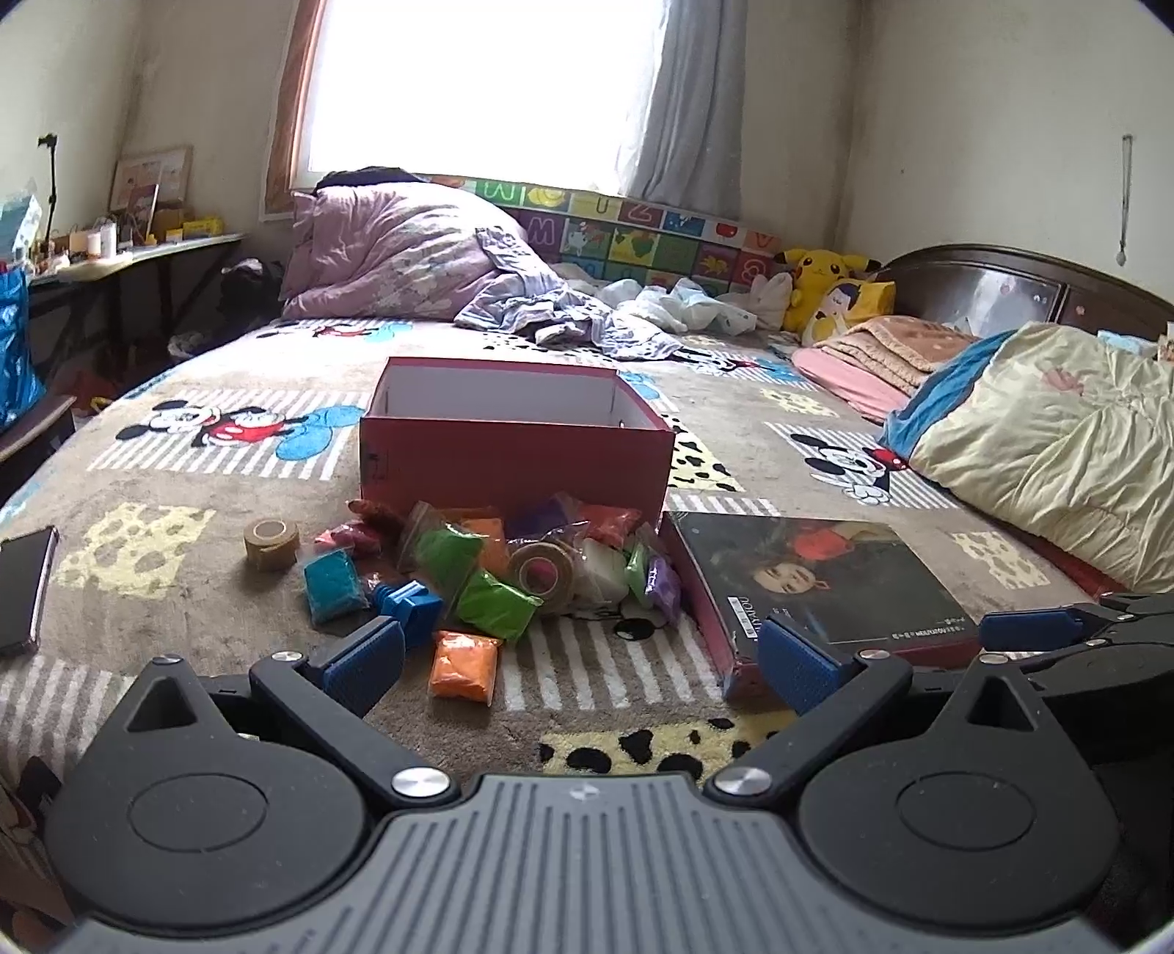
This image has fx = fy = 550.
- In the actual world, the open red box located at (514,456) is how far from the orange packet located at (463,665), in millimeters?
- 193mm
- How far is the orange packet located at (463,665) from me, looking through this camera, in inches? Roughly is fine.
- 13in
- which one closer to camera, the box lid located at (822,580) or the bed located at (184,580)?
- the bed
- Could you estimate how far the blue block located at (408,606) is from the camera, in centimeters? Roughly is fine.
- 35cm
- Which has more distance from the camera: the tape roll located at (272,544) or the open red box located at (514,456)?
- the open red box
